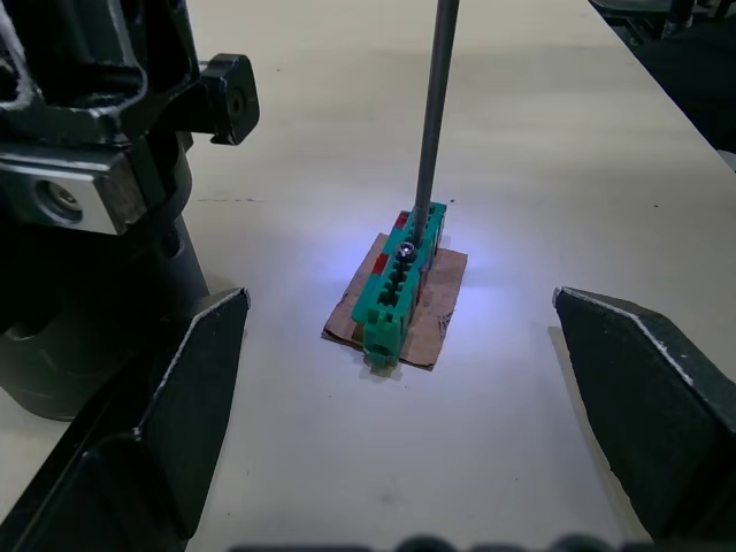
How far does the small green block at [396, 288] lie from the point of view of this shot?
Approximately 11.0 cm.

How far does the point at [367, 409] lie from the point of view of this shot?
Approximately 9.8 cm.

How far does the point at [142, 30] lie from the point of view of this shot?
Approximately 6.0 cm.

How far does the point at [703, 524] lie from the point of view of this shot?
Approximately 6.1 cm.

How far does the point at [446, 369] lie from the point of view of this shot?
Approximately 10.5 cm.

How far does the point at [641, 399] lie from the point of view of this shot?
Approximately 7.0 cm.

